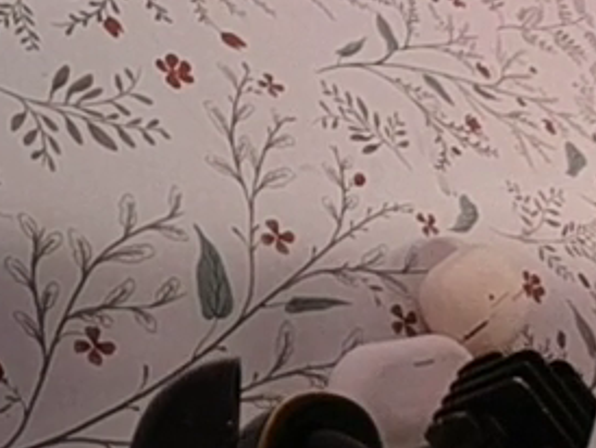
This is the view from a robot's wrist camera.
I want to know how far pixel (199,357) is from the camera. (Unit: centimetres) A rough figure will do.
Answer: 24 centimetres
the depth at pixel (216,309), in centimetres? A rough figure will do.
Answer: 25 centimetres
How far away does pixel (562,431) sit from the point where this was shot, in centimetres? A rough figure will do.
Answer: 14 centimetres
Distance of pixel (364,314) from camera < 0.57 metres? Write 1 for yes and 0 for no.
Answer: 1
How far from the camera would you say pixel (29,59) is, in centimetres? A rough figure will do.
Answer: 26 centimetres
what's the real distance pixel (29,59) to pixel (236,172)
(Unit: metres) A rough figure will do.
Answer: 0.09 metres
